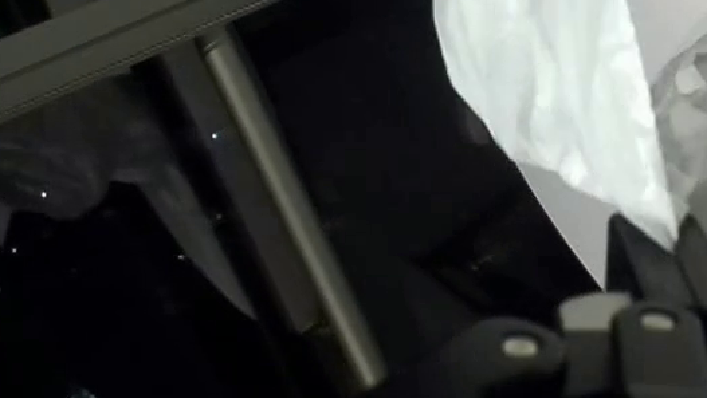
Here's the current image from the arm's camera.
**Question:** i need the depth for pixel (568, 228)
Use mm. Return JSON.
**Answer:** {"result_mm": 923}

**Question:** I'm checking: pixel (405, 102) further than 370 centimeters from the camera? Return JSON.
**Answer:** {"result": false}

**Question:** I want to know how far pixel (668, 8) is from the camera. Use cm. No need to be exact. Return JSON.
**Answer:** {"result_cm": 69}

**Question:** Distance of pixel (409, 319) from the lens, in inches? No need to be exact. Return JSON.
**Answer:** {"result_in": 84}

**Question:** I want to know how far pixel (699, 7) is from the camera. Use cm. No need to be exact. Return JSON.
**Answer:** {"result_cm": 67}

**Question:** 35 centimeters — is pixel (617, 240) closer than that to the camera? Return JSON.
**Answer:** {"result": true}

